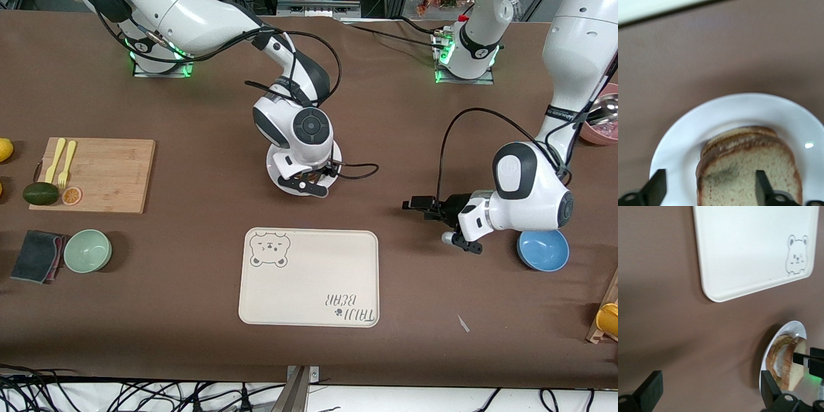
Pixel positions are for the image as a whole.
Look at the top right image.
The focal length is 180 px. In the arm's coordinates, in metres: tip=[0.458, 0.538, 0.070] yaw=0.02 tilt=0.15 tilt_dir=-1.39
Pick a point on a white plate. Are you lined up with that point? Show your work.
White plate: pixel (681, 147)
Where the gripper would land: (713, 164)
Offset right in the image ≈ -0.036 m
Offset up in the image ≈ 0.006 m
Image right, in the arm's axes = (cos(yaw), sin(yaw)) = (cos(0.02), sin(0.02)) = (1.000, 0.020)
Image up, in the arm's axes = (-sin(yaw), cos(yaw)) = (-0.020, 1.000)
Move = offset right × image right + offset up × image up = -0.036 × (1.000, 0.020) + 0.006 × (-0.020, 1.000) = (-0.036, 0.005) m
New position = tip + move = (0.458, 0.538) + (-0.036, 0.005) = (0.422, 0.543) m
Distance to move = √((-0.036)² + 0.005²) = 0.036 m
Lined up (within 0.02 m)? 0.036 ≥ 0.02, so no
